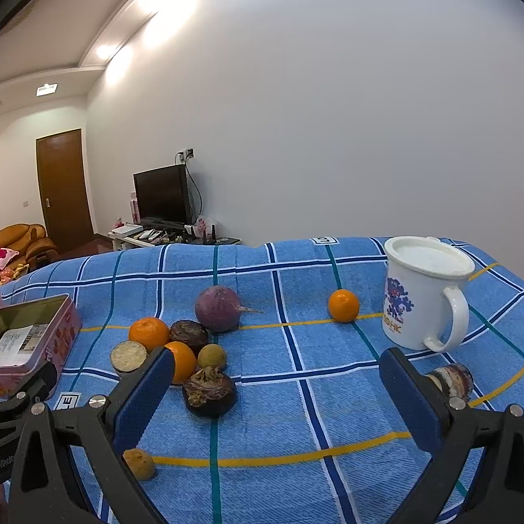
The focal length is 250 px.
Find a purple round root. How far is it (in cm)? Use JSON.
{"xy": [217, 308], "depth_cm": 25.0}
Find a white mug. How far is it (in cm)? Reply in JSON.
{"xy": [422, 294], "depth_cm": 19.6}
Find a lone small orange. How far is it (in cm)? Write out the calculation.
Location: (343, 304)
Edges: (343, 289), (343, 323)
Size in pixels = 323 − 289 = 34 px
Real size ≈ 3.9 cm
Depth = focal length × real size / size in pixels = 250 × 3.9 / 34 = 28.7 cm
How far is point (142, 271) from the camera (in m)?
0.313
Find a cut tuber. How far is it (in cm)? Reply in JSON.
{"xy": [127, 356], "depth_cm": 18.5}
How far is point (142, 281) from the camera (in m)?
0.307
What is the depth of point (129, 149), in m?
2.045
